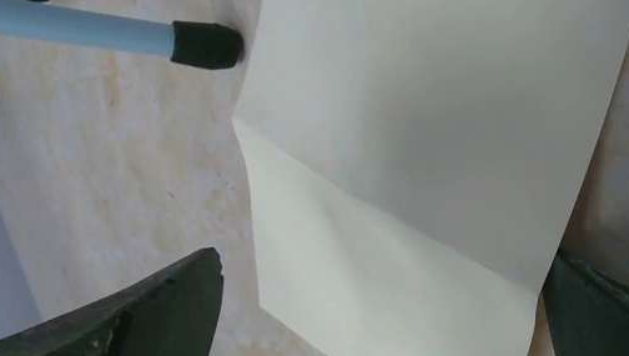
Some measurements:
How much distance separates the camera from point x=322, y=352?
A: 25 centimeters B: 52 centimeters C: 12 centimeters
A
Please tell me the depth of point x=473, y=207 as seen from the camera.
A: 40 centimeters B: 16 centimeters C: 25 centimeters
B
camera to point x=245, y=225 distance pls
A: 28 centimeters B: 18 centimeters
A
Note to self: check how much farther point x=167, y=130 is from the camera than point x=414, y=64.
A: 8 centimeters B: 15 centimeters
B
Estimate the distance between the camera and point x=190, y=118.
A: 15 centimeters B: 4 centimeters C: 29 centimeters D: 8 centimeters
C
Please tell me the depth of point x=367, y=301 as seen from the camera.
A: 7 centimeters B: 12 centimeters C: 38 centimeters D: 21 centimeters
D
